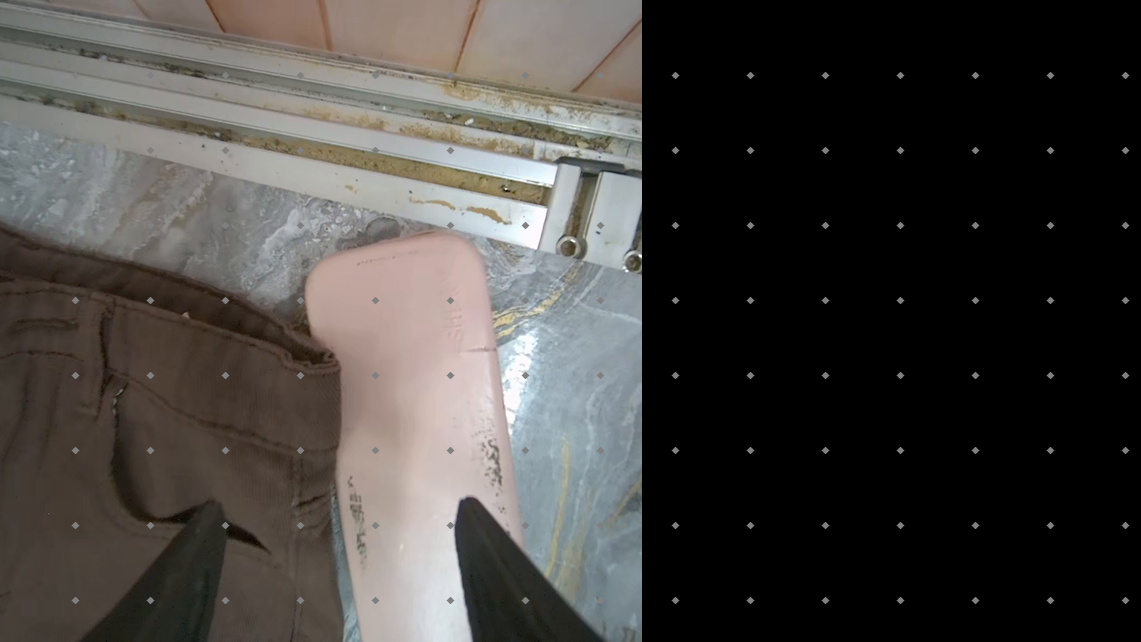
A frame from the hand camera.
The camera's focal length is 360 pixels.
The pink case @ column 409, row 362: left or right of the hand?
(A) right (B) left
A
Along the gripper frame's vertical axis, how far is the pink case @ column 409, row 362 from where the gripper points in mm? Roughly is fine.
Up: 14 mm.
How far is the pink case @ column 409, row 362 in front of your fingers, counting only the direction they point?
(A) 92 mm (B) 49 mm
B
